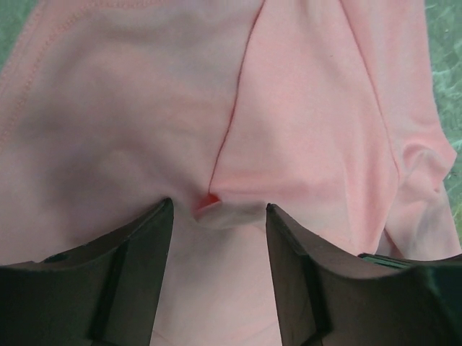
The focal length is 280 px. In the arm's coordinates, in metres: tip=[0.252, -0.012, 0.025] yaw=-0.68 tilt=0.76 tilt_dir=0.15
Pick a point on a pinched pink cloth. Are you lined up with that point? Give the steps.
Pinched pink cloth: pixel (227, 107)
Going straight down, the gripper lands at: (213, 204)
Gap right in the image ≈ 0.011 m
Gap up in the image ≈ 0.050 m
Image right, in the arm's axes = (cos(yaw), sin(yaw)) = (cos(-0.68), sin(-0.68)) = (0.778, -0.629)
Image up, in the arm's axes = (-sin(yaw), cos(yaw)) = (0.629, 0.778)
Move = gap right * image right + gap up * image up = 0.011 * (0.778, -0.629) + 0.050 * (0.629, 0.778) = (0.040, 0.032) m
Goal = tip + move = (0.252, -0.012) + (0.040, 0.032) = (0.292, 0.020) m
Distance to move = sqrt(0.040^2 + 0.032^2) = 0.051 m
Lined up (within 0.02 m)? 0.051 >= 0.02, so no
